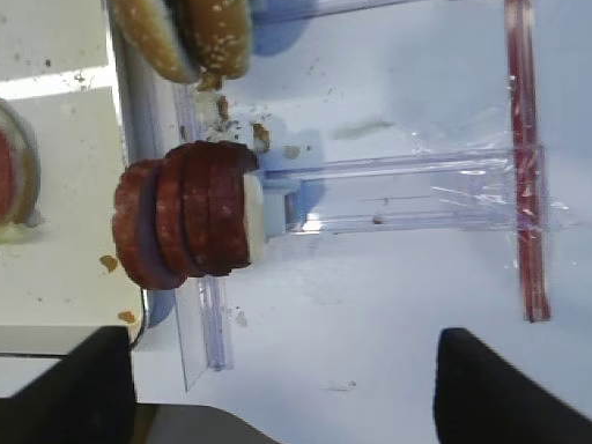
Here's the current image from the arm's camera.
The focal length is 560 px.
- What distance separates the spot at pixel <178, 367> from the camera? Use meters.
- In camera coordinates, the spot at pixel <178, 367> has a depth of 0.326 m.
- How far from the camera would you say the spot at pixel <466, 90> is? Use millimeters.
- The z-distance from the camera to the spot at pixel <466, 90> is 264 mm.
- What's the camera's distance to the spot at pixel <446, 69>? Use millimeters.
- From where the picture was taken, the spot at pixel <446, 69> is about 265 mm away.
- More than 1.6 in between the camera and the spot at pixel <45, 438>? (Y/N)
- Y
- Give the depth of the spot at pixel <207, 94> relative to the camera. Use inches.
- In camera coordinates, the spot at pixel <207, 94> has a depth of 11.5 in.
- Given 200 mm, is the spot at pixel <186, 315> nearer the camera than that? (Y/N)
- N
